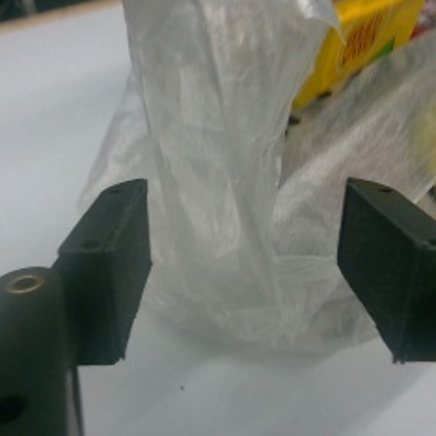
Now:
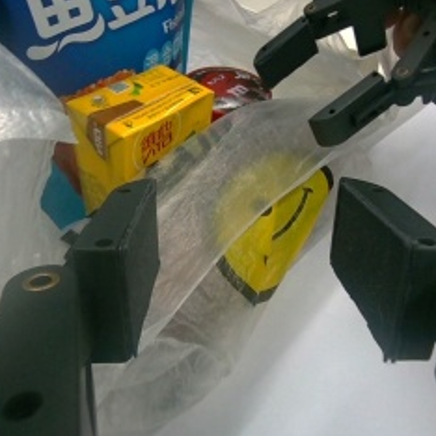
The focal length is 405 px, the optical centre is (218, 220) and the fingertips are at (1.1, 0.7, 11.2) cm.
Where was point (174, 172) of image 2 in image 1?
[376, 86]
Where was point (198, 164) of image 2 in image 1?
[405, 80]
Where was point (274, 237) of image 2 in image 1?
out of view
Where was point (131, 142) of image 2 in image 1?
[341, 32]
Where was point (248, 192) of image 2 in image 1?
out of view
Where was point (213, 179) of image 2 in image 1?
[424, 96]
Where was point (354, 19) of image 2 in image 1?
out of view
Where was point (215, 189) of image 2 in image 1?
[427, 107]
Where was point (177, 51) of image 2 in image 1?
out of view
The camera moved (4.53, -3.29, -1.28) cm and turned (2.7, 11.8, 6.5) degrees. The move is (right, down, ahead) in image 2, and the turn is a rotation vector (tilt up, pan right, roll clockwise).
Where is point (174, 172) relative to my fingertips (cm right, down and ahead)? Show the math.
In image 1: (376, 86)
Lens distortion: small
Without the rotation = (376, 86) rotated by (-2.7, -11.8, -6.5) degrees = (271, 102)
Shift in x = 271 − 174 = 97 px
Pixels from centre = 271 − 218 = 53 px
Depth = (focal length × move right − pixels from centre × move ahead) / shift = (405 × 4.53 − 53 × (-1.28)) / 97 = (1834.65 − (-67.84)) / 97 = 1902.49 / 97 = 19.6 cm
Right of the camera = (x − centre x) × depth / focal length = (174 − 218) × 19.6 / 405 = -2.1 cm
Down from the camera = (y − centre y) × depth / focal length = (172 − 220) × 19.6 / 405 = -2.3 cm
Offset = (right, down, depth) − fingertips = (-2.1, -2.3, 19.6) − (1.1, 0.7, 11.2) = (-3.2, -3.0, 8.4) cm
Between the fingers? no
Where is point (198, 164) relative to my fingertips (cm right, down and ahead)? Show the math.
In image 1: (405, 80)
Lens distortion: small
Without the rotation = (405, 80) rotated by (-2.7, -11.8, -6.5) degrees = (295, 95)
Shift in x = 295 − 198 = 97 px
Pixels from centre = 295 − 218 = 77 px
Depth = (focal length × move right − pixels from centre × move ahead) / shift = (405 × 4.53 − 77 × (-1.28)) / 97 = (1834.65 − (-98.56)) / 97 = 1933.21 / 97 = 19.9 cm
Right of the camera = (x − centre x) × depth / focal length = (198 − 218) × 19.9 / 405 = -1.0 cm
Down from the camera = (y − centre y) × depth / focal length = (164 − 220) × 19.9 / 405 = -2.8 cm
Offset = (right, down, depth) − fingertips = (-1.0, -2.8, 19.9) − (1.1, 0.7, 11.2) = (-2.1, -3.5, 8.7) cm
Between the fingers? no
